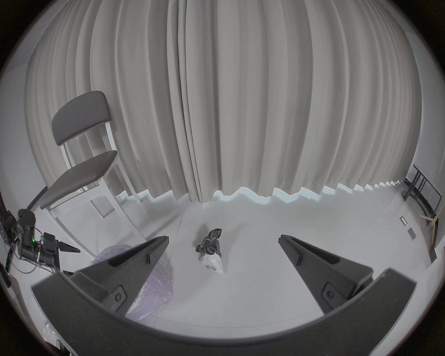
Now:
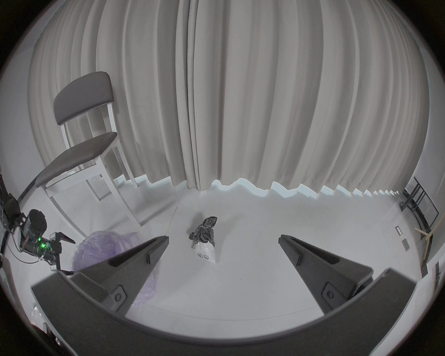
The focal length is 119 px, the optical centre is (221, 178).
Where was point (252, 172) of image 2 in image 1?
[253, 180]
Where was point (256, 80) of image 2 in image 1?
[248, 90]
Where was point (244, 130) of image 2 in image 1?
[241, 140]
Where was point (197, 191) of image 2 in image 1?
[200, 203]
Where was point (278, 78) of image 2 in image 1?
[270, 87]
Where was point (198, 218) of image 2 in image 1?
[203, 231]
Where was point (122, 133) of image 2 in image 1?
[121, 150]
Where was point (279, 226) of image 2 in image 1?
[282, 230]
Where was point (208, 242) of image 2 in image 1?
[215, 253]
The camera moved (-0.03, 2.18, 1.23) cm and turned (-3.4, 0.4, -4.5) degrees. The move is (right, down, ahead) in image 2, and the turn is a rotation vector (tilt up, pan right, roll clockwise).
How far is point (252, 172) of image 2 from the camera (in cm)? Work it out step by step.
In image 1: (253, 180)
Lens distortion: small
With the camera's turn undone = (253, 180) rotated by (3.4, -0.4, 4.5) degrees = (252, 175)
Disparity in y = 175 − 172 = 3 px, too small to triangulate
Depth by eye ≈ 75.6 cm
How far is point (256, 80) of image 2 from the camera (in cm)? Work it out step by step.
In image 1: (248, 90)
Lens distortion: too large to triangulate
Depth by eye ≈ 44.0 cm
